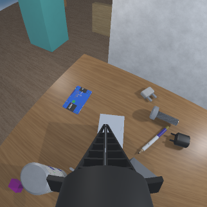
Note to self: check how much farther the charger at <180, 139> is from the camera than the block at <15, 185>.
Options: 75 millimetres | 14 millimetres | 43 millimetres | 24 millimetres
75 millimetres
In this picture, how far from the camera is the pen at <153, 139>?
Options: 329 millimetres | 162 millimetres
329 millimetres
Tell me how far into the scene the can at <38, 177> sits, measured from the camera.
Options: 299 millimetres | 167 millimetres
167 millimetres
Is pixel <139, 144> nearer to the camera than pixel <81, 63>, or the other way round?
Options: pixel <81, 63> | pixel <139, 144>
pixel <139, 144>
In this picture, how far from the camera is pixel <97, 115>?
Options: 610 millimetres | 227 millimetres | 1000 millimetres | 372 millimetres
372 millimetres
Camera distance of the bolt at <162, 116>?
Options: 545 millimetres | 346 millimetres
346 millimetres
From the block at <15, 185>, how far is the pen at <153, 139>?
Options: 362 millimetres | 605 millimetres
362 millimetres
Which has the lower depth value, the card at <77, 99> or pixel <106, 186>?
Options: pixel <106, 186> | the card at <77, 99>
pixel <106, 186>
